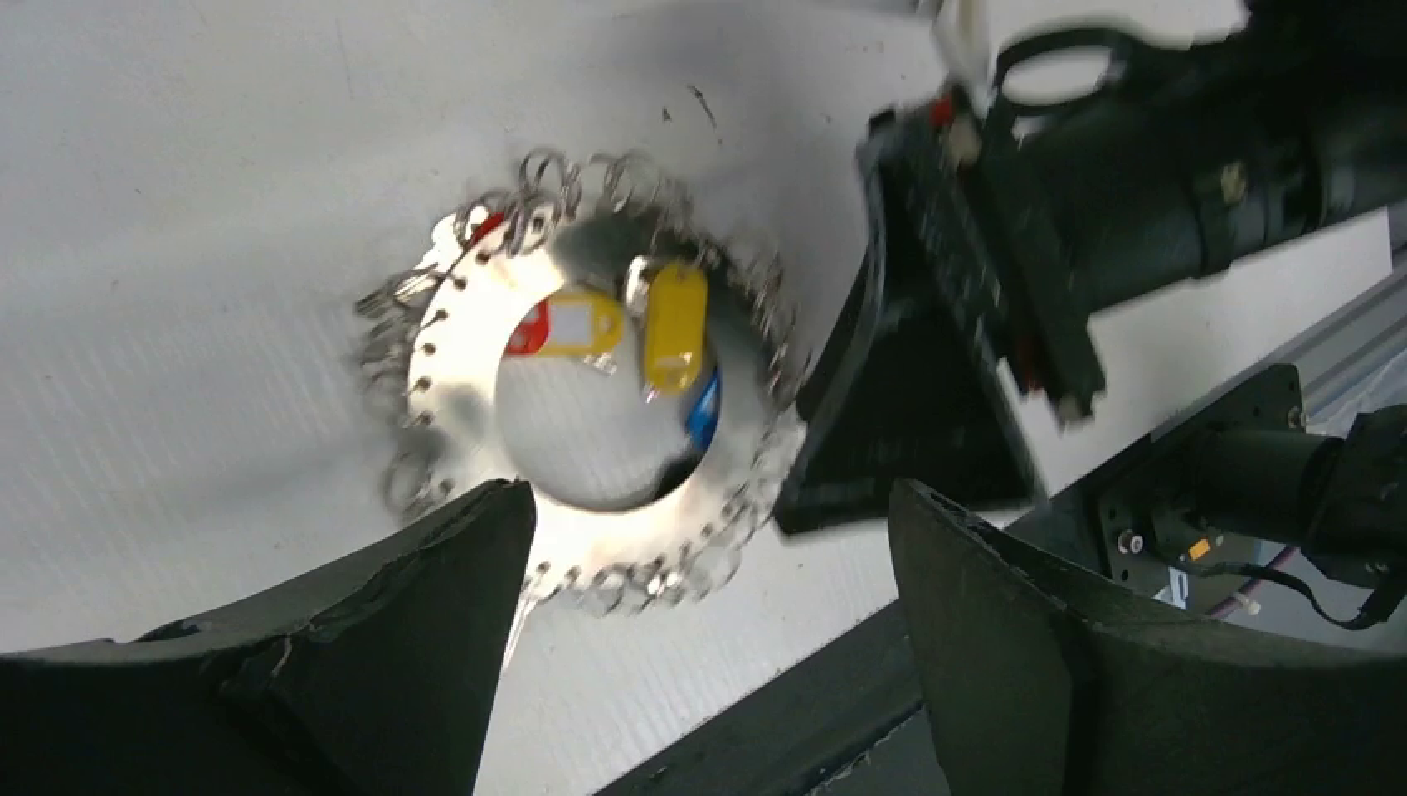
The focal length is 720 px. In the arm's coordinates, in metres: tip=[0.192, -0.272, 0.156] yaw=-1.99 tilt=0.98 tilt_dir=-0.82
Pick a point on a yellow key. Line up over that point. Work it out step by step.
Yellow key: at (676, 310)
Where the gripper would land: (531, 452)
Error right in the image ≈ 0.052 m
Error up in the image ≈ 0.054 m
Image right, in the arm's axes = (cos(yaw), sin(yaw)) = (cos(-1.99), sin(-1.99)) = (-0.407, -0.913)
Image up, in the arm's axes = (-sin(yaw), cos(yaw)) = (0.913, -0.407)
Move = error right · image right + error up · image up = 0.052 · (-0.407, -0.913) + 0.054 · (0.913, -0.407) = (0.028, -0.069) m
Goal = tip + move = (0.192, -0.272) + (0.028, -0.069) = (0.220, -0.341) m
Distance to move = √(0.028² + (-0.069)²) = 0.074 m
Lined up already (within 0.02 m)? 0.074 ≥ 0.02, so no
